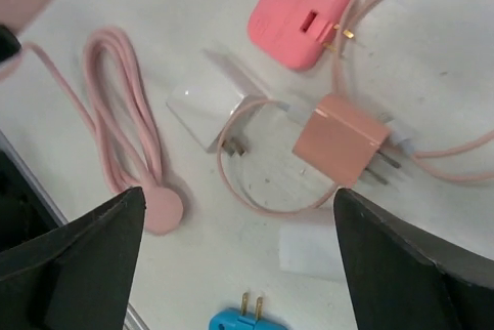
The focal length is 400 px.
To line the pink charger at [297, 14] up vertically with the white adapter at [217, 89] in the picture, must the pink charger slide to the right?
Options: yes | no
no
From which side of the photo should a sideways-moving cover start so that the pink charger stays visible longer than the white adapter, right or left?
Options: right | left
left
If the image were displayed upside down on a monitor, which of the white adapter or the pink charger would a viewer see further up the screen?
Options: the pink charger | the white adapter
the white adapter
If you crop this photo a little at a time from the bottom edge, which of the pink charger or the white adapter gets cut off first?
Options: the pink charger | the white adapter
the white adapter
